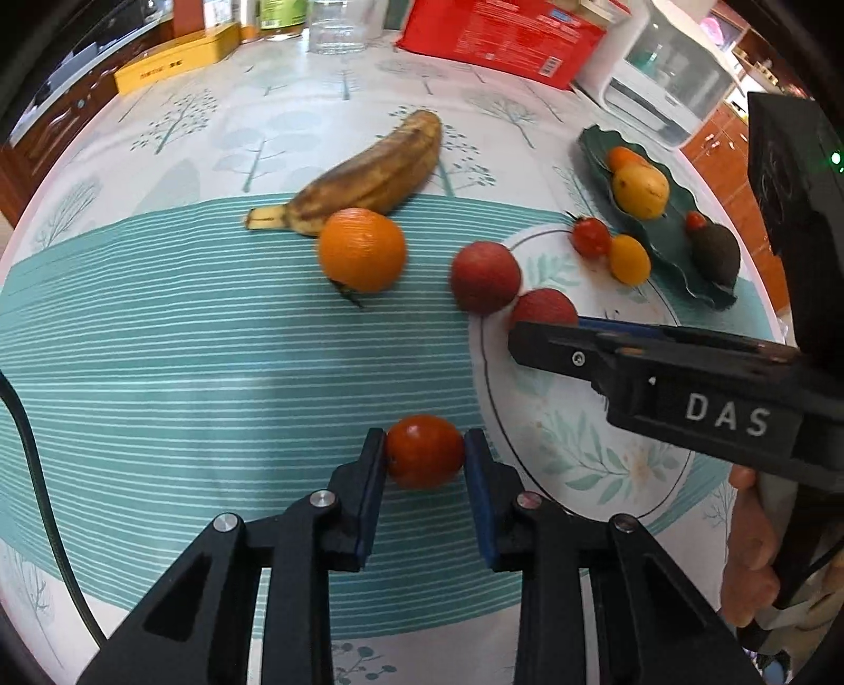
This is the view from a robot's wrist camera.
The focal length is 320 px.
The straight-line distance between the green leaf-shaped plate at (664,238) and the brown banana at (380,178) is 28 cm.
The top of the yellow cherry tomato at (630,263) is 3 cm above the work surface.
